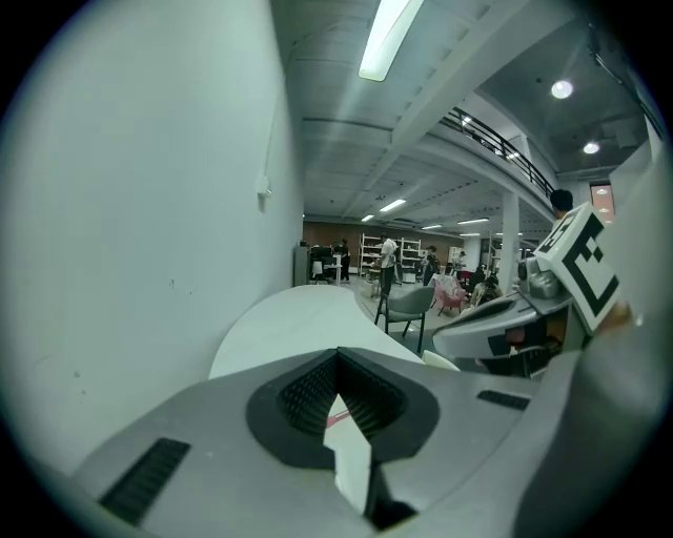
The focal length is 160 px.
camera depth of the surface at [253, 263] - 2.3 feet
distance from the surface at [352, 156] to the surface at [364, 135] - 2.5 feet
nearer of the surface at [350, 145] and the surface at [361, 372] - The surface at [361, 372]
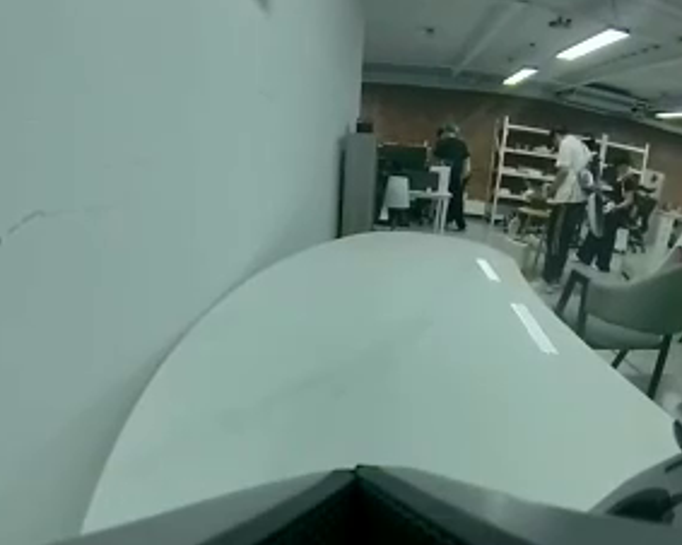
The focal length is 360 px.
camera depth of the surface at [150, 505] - 0.7 feet
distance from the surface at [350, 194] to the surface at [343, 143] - 0.9 feet
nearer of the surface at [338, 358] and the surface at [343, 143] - The surface at [338, 358]
